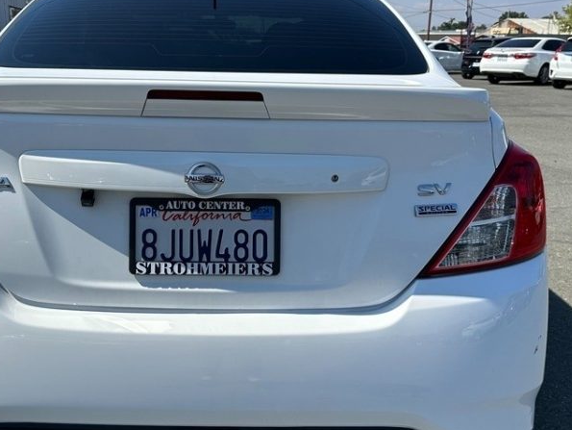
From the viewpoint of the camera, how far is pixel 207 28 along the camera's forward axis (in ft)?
7.45

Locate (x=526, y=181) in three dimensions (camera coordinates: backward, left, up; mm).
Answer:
(-1858, -643, 91)

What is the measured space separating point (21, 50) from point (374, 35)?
47.2 inches

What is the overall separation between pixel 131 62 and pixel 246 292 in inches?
33.1

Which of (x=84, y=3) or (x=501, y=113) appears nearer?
(x=84, y=3)

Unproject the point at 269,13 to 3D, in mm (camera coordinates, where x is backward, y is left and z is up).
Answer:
(-2451, 63, 743)

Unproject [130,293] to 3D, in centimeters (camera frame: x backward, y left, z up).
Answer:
(-165, 40, -20)

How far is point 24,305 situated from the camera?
63.8 inches

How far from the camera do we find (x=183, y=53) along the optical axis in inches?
82.1

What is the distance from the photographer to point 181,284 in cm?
167

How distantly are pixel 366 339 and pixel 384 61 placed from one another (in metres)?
0.96

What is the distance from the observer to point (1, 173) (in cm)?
158

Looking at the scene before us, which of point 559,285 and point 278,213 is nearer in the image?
point 278,213

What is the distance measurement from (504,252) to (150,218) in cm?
94

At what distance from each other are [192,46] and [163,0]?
1.45ft

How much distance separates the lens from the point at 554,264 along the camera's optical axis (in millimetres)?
4509

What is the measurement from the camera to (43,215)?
63.2 inches

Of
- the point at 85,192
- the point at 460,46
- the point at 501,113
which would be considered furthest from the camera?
the point at 460,46

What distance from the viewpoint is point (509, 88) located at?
70.9ft

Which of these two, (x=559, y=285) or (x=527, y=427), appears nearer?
(x=527, y=427)

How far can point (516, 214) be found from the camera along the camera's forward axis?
6.02 ft

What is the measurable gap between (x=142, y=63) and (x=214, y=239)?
0.68 meters

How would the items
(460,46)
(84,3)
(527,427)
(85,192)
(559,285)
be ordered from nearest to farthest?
(85,192) → (527,427) → (84,3) → (559,285) → (460,46)
